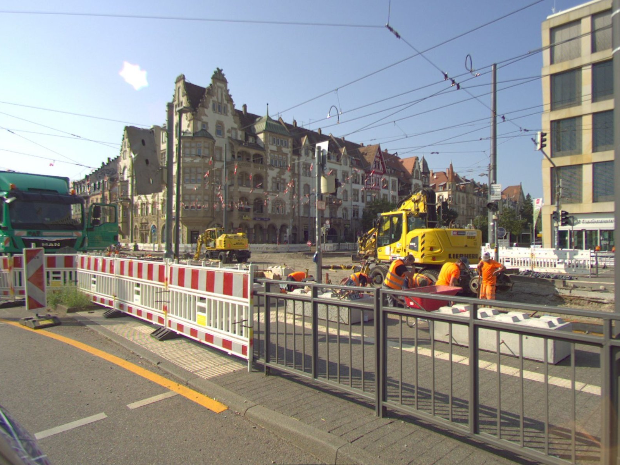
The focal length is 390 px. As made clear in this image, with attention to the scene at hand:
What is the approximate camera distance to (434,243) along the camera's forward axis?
12.7 m

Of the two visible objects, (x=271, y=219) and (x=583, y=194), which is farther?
(x=271, y=219)

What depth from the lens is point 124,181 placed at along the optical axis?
71485 millimetres

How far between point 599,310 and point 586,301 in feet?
1.38

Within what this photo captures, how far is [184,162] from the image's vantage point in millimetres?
52671

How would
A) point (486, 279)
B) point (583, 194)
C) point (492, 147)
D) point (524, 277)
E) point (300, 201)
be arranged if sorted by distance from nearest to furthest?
point (486, 279)
point (524, 277)
point (492, 147)
point (583, 194)
point (300, 201)

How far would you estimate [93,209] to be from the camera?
41.6ft

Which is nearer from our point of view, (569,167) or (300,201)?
(569,167)

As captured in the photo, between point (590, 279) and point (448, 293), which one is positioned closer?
point (448, 293)

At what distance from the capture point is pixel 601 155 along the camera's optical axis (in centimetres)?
2850

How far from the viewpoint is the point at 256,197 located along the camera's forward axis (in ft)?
189

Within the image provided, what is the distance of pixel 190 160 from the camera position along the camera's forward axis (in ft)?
173

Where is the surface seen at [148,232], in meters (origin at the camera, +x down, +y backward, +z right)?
(0.01, -62.72, -26.06)

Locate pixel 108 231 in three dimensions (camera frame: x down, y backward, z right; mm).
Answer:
(-38, -13342, -6932)

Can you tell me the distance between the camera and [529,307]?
39.3ft

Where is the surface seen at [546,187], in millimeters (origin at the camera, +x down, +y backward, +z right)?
(-3541, -31205, 19217)

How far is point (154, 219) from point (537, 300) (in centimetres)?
5806

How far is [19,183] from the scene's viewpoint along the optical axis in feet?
38.9

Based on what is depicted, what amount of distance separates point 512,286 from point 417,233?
3437 millimetres

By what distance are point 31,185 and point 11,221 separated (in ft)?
4.91

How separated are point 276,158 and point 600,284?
51.6 m

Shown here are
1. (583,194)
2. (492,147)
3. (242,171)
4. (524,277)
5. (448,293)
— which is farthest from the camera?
(242,171)

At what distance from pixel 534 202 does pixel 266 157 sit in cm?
3647
